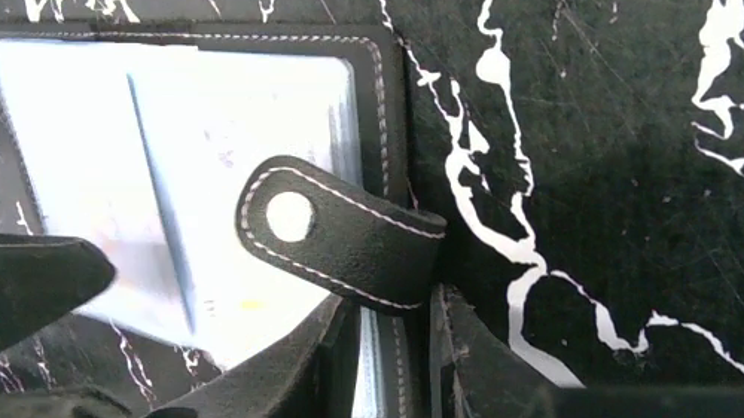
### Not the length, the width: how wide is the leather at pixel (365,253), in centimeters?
Probably around 2.1 centimeters.

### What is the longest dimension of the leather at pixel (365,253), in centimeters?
4.1 centimeters.

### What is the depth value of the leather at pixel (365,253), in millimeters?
Roughly 129 millimeters from the viewpoint.

